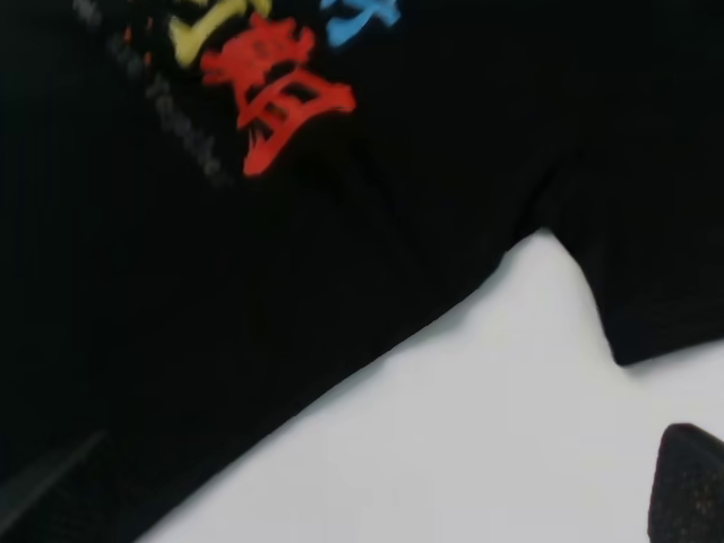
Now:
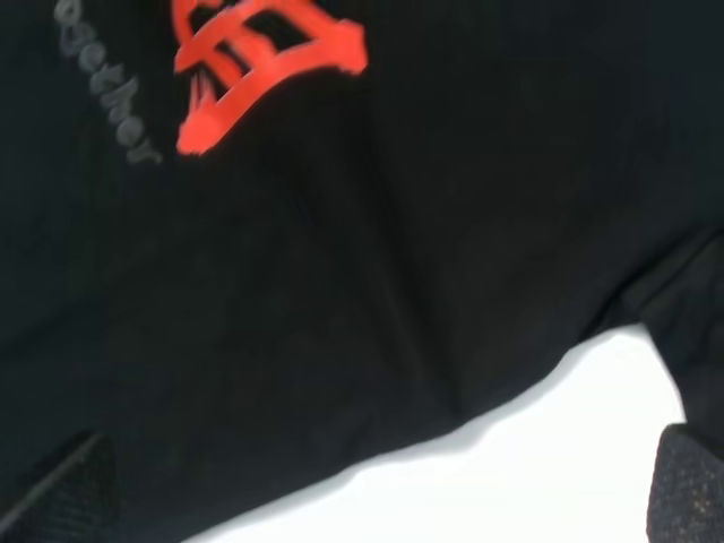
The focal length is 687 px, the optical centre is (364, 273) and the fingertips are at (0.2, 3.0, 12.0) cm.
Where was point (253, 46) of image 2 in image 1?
[286, 104]
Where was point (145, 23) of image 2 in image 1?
[216, 102]
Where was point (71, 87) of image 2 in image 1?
[168, 148]
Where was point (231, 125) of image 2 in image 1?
[276, 153]
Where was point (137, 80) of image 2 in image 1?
[213, 137]
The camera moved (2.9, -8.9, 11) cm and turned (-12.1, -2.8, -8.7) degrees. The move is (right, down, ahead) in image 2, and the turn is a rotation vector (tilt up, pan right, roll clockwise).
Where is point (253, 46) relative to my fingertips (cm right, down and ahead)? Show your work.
Match in image 1: (286, 104)
Lens distortion: small
Without the rotation = (286, 104) rotated by (12.1, 2.8, 8.7) degrees = (355, -68)
Disparity in y = -68 - 46 = -114 px
Pixels from centre = -68 - 273 = -341 px
Depth = (focal length · move down - pixels from centre · move ahead) / disparity = (687 · (-8.9) - (-341) · 11) / (-114) = (-6114.3 - (-3751)) / (-114) = -2363.3 / (-114) = 20.7 cm
Right of the camera = (x - centre x) · depth / focal length = (253 - 364) · 20.7 / 687 = -3.3 cm
Down from the camera = (y - centre y) · depth / focal length = (46 - 273) · 20.7 / 687 = -6.8 cm
From the fingertips = (right, down, depth) - fingertips = (-3.3, -6.8, 20.7) - (0.2, 3.0, 12.0) = (-3.5, -9.8, 8.7) cm
Between the fingers? no
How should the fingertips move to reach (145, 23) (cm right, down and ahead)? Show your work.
Match in image 1: (216, 102)
Lens distortion: small
Without the rotation = (216, 102) rotated by (12.1, 2.8, 8.7) degrees = (281, -81)
Disparity in x = 281 - 145 = 136 px
Pixels from centre = 281 - 364 = -83 px
Depth = (focal length · move right - pixels from centre · move ahead) / disparity = (687 · 2.9 - (-83) · 11) / 136 = (1992.3 - (-913)) / 136 = 2905.3 / 136 = 21.4 cm
Right of the camera = (x - centre x) · depth / focal length = (145 - 364) · 21.4 / 687 = -6.8 cm
Down from the camera = (y - centre y) · depth / focal length = (23 - 273) · 21.4 / 687 = -7.8 cm
From the fingertips = (right, down, depth) - fingertips = (-6.8, -7.8, 21.4) - (0.2, 3.0, 12.0) = (-7.0, -10.8, 9.4) cm
Between the fingers? no
